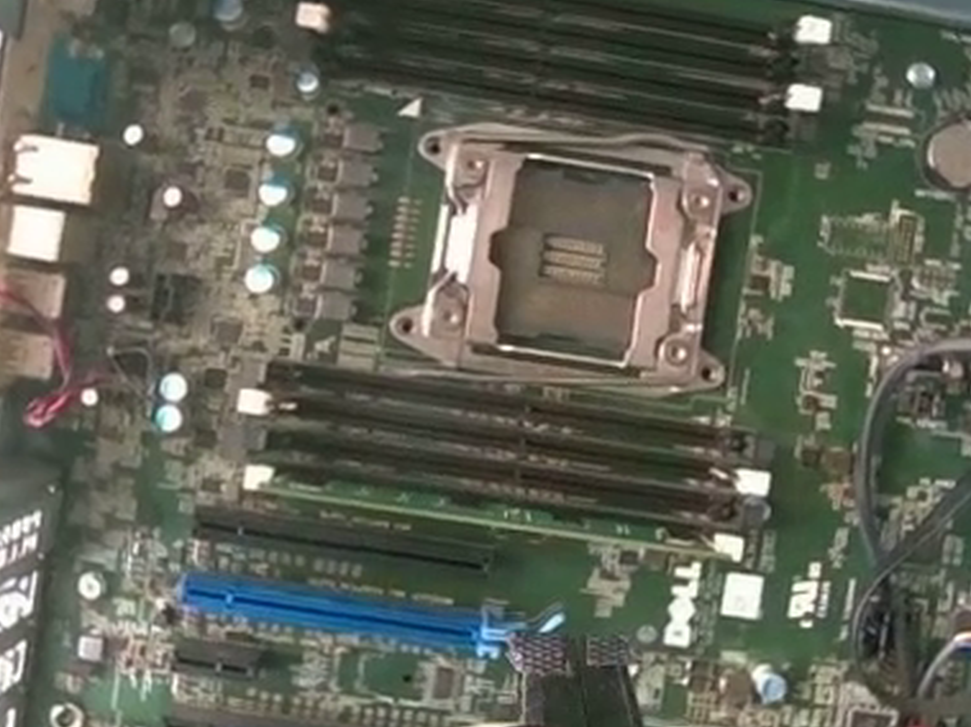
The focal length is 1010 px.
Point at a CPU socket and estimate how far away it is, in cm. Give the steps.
Location: (572, 257)
Endpoints: (438, 236), (707, 275)
Size in the image = √((707 − 438)² + (275 − 236)²) = 272 px
Physical size ≈ 8.4 cm
Distance = focal length × physical size / size in the image = 1010 × 8.4 / 272 = 31.2 cm
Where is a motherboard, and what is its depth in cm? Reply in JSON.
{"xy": [500, 272], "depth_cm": 31.1}
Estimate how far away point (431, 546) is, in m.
0.307
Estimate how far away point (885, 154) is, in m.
0.319
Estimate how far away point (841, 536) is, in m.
0.317
